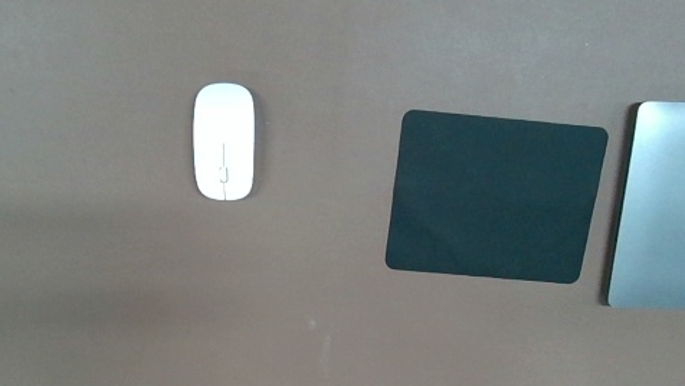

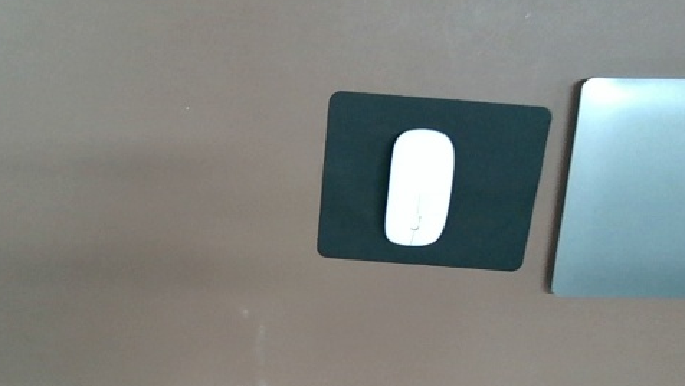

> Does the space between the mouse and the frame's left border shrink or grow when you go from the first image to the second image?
grow
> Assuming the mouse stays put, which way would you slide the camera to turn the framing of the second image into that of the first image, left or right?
right
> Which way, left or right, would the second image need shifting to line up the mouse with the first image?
left
